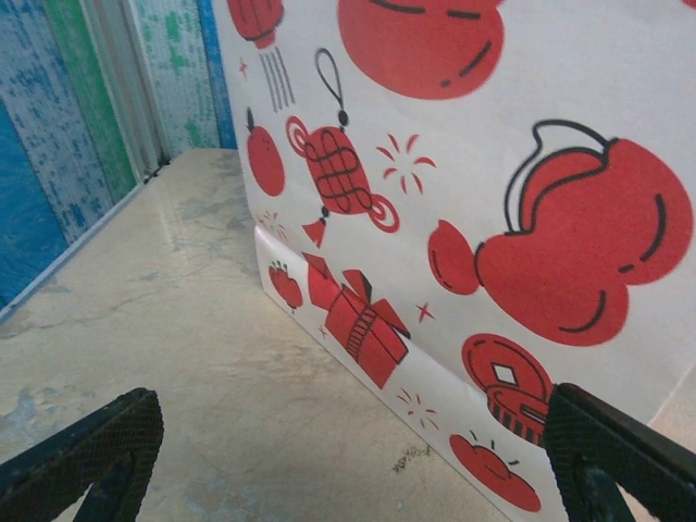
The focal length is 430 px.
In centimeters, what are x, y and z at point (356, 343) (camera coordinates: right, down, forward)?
(0.3, 4.1, 21.6)

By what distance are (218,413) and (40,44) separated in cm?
35.1

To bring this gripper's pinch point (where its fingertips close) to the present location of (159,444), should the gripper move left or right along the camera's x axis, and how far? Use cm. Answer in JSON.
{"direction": "left", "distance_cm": 4.3}

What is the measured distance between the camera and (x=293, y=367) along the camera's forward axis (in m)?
0.241

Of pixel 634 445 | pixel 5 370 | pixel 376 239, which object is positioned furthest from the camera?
pixel 5 370

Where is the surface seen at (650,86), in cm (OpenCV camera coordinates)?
(5.7, -3.3, 7.9)

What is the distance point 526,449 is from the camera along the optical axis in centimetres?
15.1

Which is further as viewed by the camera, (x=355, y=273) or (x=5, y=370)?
(x=5, y=370)

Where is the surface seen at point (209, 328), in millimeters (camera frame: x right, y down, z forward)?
(-87, 42, 263)

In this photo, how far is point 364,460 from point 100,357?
16.3cm

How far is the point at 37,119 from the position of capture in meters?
0.355

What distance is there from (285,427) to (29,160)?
32.2cm

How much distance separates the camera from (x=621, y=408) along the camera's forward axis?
0.373 feet

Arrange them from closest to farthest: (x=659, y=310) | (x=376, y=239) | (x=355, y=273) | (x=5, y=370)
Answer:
(x=659, y=310) → (x=376, y=239) → (x=355, y=273) → (x=5, y=370)

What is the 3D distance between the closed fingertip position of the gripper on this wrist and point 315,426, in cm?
12.7

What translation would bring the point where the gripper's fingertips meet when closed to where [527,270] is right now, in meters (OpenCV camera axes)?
(0.049, -0.031, 0.021)

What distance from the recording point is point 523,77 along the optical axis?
0.096 m

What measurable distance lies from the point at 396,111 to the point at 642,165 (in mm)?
67

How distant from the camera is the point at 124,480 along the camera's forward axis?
83mm

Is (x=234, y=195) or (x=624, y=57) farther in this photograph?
(x=234, y=195)

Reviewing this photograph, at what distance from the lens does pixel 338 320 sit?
0.718 feet

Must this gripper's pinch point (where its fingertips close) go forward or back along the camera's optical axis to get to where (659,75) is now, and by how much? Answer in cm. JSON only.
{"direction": "back", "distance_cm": 1.8}

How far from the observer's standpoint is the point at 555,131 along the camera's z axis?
9.5cm

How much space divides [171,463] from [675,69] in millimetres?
226

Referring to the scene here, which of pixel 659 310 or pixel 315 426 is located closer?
pixel 659 310

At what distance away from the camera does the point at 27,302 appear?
0.919ft

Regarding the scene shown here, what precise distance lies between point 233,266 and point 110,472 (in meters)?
0.235
